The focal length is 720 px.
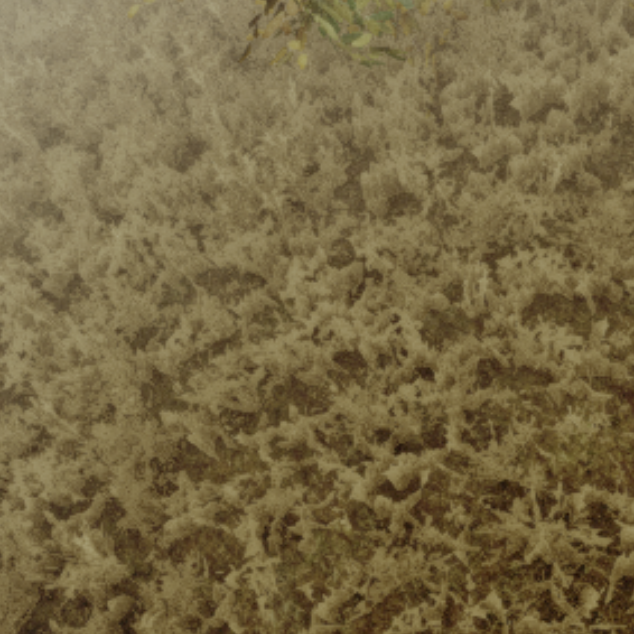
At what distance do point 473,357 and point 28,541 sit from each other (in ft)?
12.2

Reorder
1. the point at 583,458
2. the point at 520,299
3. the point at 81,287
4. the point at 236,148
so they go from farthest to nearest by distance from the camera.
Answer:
the point at 81,287 → the point at 236,148 → the point at 520,299 → the point at 583,458

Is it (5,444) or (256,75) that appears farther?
(256,75)

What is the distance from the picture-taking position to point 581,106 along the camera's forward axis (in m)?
6.38

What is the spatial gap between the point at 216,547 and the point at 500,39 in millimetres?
5219

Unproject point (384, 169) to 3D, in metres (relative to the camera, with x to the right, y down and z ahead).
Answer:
(0.56, -1.32, 6.21)

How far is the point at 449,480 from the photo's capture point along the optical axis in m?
5.34

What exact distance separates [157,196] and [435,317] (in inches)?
116

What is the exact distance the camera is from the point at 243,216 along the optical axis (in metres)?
6.30

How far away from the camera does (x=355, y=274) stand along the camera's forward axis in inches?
239

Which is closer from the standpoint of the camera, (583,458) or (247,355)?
(583,458)

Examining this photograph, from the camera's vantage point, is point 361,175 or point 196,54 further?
point 196,54

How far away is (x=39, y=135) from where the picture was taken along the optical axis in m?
8.37

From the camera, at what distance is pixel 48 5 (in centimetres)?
899

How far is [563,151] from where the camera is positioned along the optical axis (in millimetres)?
6101

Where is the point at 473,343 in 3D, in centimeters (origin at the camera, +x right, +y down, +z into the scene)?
(112, 16, 549)

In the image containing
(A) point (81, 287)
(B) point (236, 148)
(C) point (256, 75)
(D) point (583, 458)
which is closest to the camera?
(D) point (583, 458)

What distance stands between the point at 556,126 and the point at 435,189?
113 cm

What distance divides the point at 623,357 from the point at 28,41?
799cm

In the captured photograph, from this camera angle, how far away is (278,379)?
5.93 meters

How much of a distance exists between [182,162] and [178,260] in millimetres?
1456

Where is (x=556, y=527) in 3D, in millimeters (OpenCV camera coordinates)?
(1353, 1176, 4487)

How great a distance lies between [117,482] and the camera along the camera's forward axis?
5621mm
